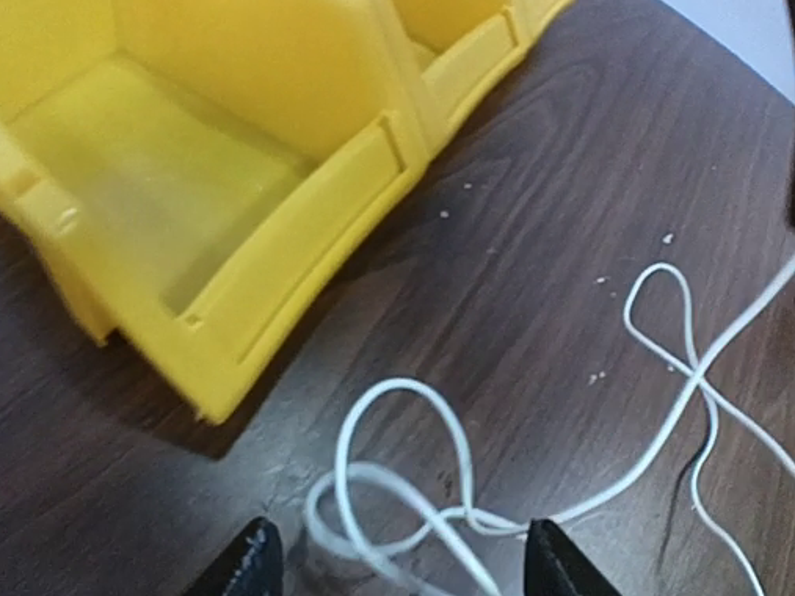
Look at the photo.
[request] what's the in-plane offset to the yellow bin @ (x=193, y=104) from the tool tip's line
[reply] 9.4cm to the left, 6.6cm up.
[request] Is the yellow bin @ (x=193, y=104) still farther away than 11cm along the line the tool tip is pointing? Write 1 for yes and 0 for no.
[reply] 1
